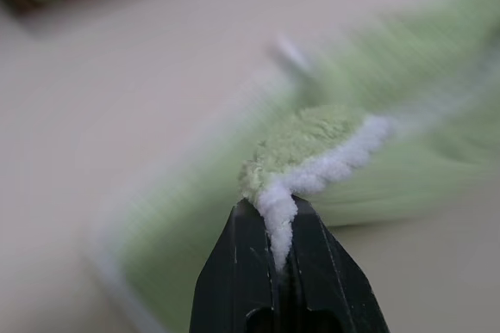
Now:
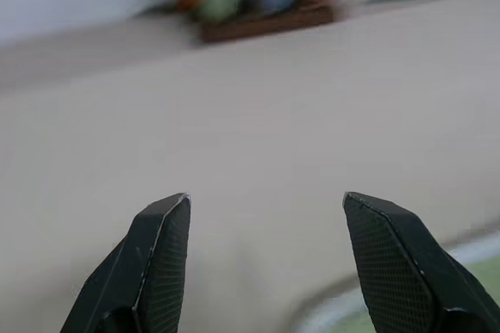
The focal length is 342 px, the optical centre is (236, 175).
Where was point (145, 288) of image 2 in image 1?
on the gripper
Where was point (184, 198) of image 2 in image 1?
on the gripper
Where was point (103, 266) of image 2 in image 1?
on the gripper
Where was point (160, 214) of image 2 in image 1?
on the gripper
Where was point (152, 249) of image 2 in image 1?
on the gripper
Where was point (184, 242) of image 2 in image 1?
on the gripper
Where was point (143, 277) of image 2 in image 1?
on the gripper
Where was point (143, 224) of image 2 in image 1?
on the gripper
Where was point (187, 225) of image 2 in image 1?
on the gripper
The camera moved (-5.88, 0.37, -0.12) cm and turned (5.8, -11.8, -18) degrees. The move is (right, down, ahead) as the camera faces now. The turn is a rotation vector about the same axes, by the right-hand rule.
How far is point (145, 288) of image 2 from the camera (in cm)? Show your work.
Match in image 1: it moves with the camera, so can't triangulate
Depth ≈ 6.2 cm
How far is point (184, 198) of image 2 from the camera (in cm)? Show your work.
Match in image 1: it moves with the camera, so can't triangulate
Depth ≈ 9.6 cm
